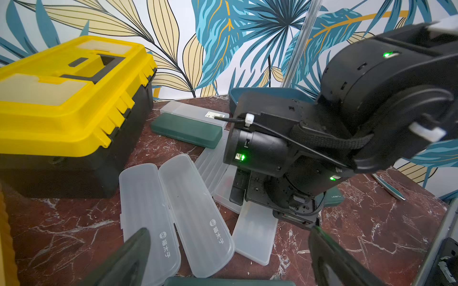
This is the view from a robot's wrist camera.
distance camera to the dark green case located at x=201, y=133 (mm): 431
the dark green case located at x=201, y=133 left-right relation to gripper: left
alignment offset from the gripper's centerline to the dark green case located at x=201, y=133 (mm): 74 left, 88 down
